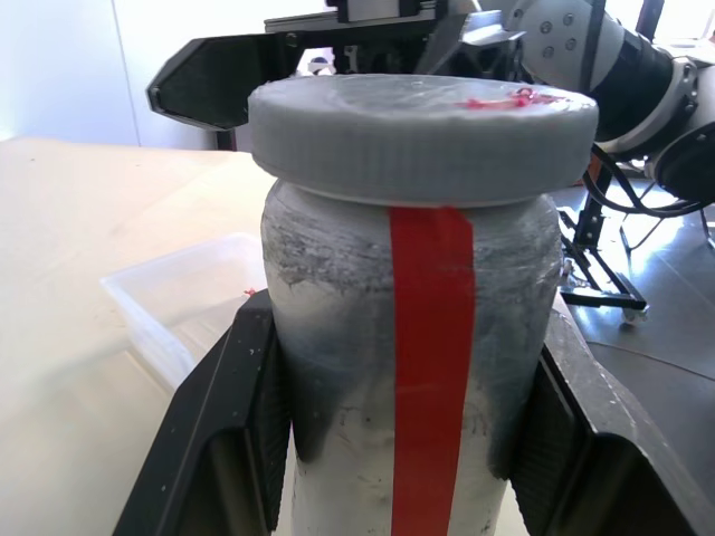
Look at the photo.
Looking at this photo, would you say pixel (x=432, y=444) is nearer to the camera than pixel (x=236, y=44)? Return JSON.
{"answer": true}
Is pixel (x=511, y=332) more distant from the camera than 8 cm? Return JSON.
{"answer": false}
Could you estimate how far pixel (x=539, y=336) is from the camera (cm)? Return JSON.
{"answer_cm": 6.5}
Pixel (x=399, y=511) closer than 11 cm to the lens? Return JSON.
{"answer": true}
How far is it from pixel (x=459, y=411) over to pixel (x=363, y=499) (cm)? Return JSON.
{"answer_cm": 2.5}
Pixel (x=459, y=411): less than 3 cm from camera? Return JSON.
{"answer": false}
